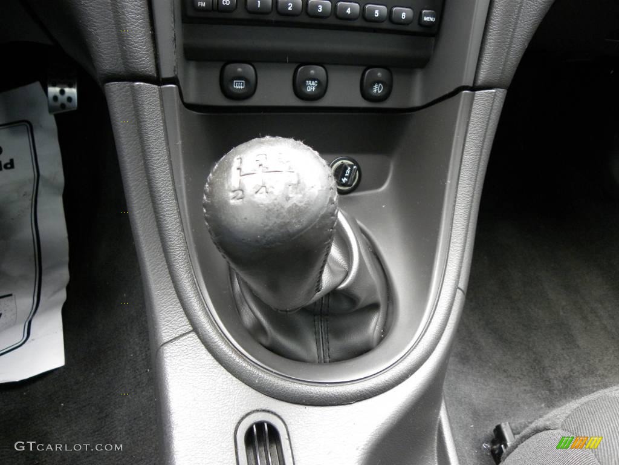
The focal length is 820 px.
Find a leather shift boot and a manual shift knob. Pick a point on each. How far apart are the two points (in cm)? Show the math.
Leather shift boot: at (329, 308), depth ≈ 49.1 cm
Manual shift knob: at (274, 217), depth ≈ 34.9 cm
Offset in the image plane ≈ 5.8 cm
Depth offset = 49.1 − 34.9 = 14.2 cm
Distance = √(offset in the image plane² + depth offset²) = √(5.8² + 14.2²) = 15.3 cm
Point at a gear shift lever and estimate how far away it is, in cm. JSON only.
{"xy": [294, 252], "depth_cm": 35.9}
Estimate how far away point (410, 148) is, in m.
0.569
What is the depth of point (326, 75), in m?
0.535
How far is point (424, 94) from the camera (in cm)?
55.5
